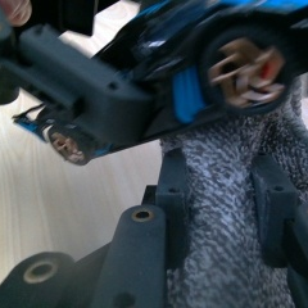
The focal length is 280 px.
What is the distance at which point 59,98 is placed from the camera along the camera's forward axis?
84 mm

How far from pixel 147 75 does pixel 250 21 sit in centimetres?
3.0

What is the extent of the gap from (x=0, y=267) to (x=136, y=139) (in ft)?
0.581

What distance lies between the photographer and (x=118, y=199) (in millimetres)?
204

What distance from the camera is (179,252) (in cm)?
7.2

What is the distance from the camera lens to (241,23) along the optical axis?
5.9 cm

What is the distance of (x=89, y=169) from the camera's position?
23.6 centimetres

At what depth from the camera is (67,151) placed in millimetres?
127

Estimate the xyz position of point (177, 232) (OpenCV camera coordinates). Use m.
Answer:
(0.006, 0.020, 0.071)

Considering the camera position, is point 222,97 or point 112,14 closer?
point 222,97

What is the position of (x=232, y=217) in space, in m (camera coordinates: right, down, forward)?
(0.022, 0.017, 0.074)

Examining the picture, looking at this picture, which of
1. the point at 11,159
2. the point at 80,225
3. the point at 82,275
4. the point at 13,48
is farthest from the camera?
the point at 11,159

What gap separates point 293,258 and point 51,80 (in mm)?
82

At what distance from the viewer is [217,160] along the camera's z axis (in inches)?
3.32

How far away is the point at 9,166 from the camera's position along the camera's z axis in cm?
28.5

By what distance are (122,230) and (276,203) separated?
0.126 ft

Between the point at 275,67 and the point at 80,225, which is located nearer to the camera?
the point at 275,67
